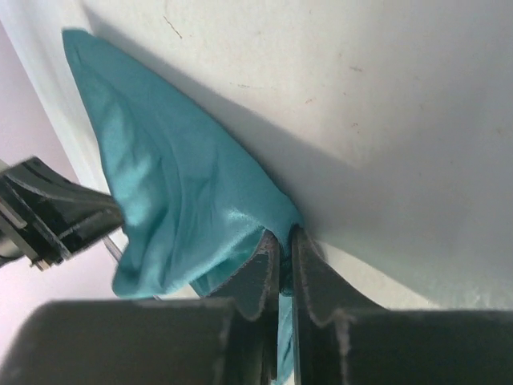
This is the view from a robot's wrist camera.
To reach the cloth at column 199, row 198, the hand has to go left.
In camera coordinates, the cloth has a depth of 7.3 inches.
